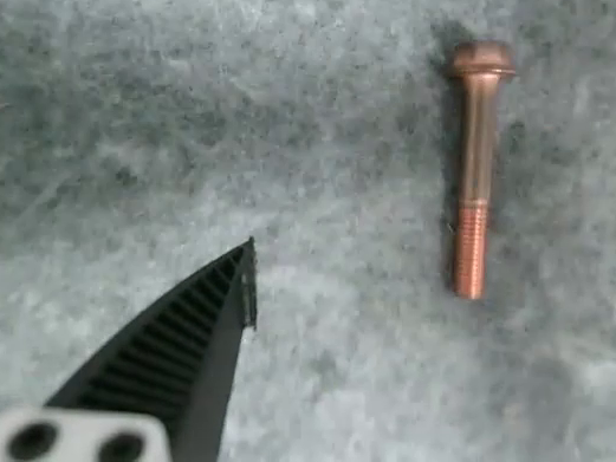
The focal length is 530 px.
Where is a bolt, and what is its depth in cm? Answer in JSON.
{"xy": [477, 173], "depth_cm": 15.5}
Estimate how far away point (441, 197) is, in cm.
15.9
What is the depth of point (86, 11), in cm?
13.9
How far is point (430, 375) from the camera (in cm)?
15.7
